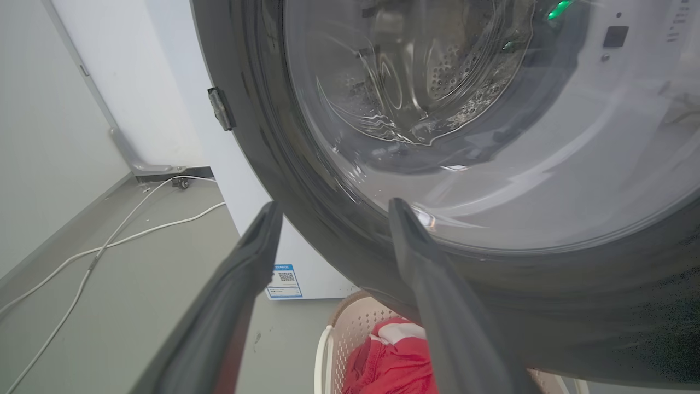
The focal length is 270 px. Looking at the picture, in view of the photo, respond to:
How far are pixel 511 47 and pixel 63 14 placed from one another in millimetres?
1215

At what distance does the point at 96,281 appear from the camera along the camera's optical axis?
695 mm

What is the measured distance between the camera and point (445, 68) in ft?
1.112

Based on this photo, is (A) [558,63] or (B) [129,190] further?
(B) [129,190]

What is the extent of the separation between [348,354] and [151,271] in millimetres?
598

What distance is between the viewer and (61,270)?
0.735m

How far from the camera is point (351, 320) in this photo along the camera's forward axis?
0.428m

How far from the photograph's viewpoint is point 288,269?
1.631 ft

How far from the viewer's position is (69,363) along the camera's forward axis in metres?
0.516

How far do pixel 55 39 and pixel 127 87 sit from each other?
224 millimetres

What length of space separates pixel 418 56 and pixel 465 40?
0.058 m

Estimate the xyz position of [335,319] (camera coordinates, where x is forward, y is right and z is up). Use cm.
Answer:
(38.9, -1.8, -19.1)

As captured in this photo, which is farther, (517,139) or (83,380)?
(83,380)

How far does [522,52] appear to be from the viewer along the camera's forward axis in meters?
0.310

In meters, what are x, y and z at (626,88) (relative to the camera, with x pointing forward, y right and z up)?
(0.300, 0.334, 0.121)

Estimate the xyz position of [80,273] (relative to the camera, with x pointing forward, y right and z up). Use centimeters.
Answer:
(72.2, -75.9, -23.8)

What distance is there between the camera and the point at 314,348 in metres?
0.505

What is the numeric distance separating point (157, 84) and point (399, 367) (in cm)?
106.2

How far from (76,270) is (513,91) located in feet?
3.705

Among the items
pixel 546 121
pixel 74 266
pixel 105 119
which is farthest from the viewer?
pixel 105 119

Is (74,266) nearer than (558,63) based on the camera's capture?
No

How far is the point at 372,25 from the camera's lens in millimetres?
309

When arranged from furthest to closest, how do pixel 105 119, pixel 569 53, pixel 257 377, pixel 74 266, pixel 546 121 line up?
pixel 105 119 > pixel 74 266 > pixel 257 377 > pixel 546 121 > pixel 569 53
